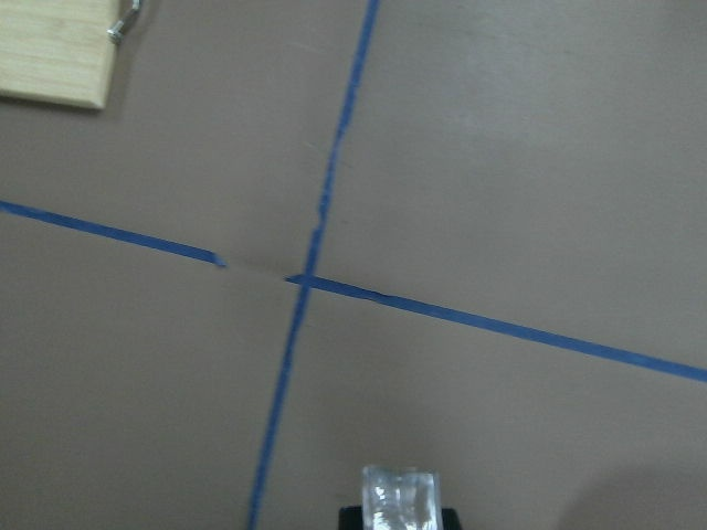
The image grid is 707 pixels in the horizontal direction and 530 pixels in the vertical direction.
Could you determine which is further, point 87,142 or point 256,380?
point 87,142

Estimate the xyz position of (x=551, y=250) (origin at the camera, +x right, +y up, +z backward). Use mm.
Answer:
(165, 11, -427)

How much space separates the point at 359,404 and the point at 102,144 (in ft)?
1.093

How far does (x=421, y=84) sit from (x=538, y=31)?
0.110 metres

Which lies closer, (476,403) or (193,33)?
(476,403)

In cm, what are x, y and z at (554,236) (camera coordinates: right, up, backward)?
(16.7, 2.2, -42.8)

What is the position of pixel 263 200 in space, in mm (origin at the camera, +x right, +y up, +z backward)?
(-81, 56, -454)

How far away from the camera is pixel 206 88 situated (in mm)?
466

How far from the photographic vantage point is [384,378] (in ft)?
1.421

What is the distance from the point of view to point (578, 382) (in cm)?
41.8

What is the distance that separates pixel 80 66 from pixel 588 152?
0.456m

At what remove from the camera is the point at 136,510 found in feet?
1.461

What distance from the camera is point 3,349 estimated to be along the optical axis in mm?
467

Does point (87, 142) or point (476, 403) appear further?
point (87, 142)

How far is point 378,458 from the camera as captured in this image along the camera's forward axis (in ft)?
1.408

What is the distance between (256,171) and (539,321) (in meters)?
0.276

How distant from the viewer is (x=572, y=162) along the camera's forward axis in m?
0.431

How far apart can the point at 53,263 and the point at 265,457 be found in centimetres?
26.2

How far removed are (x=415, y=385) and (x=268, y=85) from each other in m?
0.295

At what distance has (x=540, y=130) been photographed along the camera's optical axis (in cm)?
43.5

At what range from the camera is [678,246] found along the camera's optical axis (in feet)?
1.371
